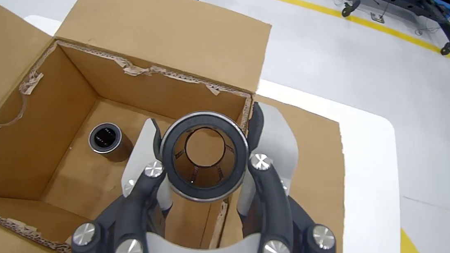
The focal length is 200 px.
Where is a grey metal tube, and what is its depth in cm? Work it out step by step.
Location: (204, 192)
Endpoints: (188, 114), (223, 198)
Apparent size = √((223 - 188)² + (198 - 114)²) = 91 px
Real size ≈ 4.9 cm
Depth = focal length × real size / apparent size = 200 × 4.9 / 91 = 10.8 cm
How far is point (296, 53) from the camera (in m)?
1.39
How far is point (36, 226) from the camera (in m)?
0.19
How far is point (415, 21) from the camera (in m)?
1.69
